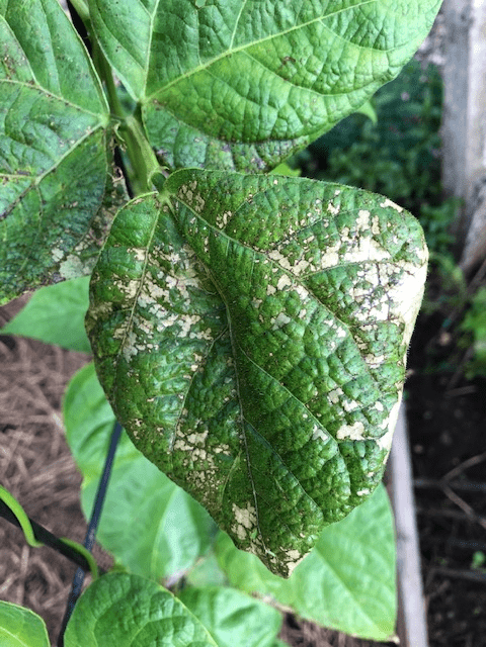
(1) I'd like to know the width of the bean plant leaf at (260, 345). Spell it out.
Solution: Ten centimetres
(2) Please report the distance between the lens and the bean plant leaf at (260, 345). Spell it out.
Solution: Twenty-one centimetres
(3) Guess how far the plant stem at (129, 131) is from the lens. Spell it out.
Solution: Twenty-five centimetres
